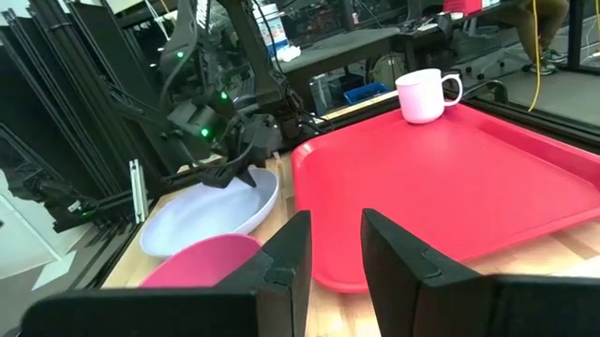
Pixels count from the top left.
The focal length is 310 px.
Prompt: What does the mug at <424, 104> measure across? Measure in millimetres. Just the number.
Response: 122

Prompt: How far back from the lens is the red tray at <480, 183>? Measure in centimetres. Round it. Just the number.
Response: 40

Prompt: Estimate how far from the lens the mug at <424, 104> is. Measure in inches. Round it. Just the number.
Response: 23

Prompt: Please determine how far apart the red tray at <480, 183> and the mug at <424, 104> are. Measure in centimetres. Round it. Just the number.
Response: 24

